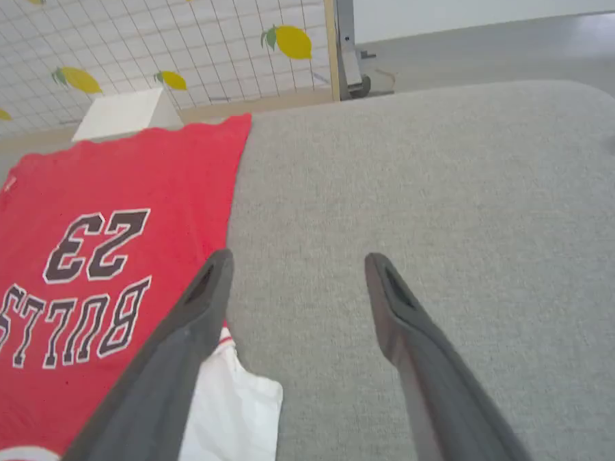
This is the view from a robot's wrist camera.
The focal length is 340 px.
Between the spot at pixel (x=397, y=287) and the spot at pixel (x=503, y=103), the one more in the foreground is the spot at pixel (x=397, y=287).
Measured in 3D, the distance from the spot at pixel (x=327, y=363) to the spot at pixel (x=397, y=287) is 16 centimeters.
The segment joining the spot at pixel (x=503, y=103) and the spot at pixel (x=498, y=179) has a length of 12 centimeters.
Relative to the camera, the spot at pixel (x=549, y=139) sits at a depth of 34 centimeters.
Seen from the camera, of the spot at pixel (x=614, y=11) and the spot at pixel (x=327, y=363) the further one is the spot at pixel (x=614, y=11).
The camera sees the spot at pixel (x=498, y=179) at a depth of 32 centimeters.
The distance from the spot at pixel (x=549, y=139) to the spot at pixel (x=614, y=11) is 100 centimeters.
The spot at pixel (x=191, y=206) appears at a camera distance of 33 centimeters.
